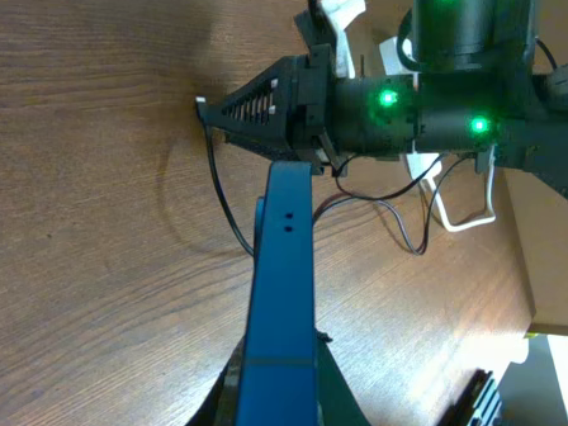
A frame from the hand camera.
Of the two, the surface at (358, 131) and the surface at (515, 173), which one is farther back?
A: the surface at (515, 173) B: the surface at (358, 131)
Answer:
A
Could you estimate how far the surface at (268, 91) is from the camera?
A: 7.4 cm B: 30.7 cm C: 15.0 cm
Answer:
B
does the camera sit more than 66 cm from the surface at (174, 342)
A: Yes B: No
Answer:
B
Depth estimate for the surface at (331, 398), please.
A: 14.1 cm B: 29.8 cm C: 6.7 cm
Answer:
C
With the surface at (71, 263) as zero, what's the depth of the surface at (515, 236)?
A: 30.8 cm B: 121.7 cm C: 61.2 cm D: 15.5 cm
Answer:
C
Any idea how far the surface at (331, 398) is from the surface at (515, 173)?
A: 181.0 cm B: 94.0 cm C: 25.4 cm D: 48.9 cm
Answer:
B
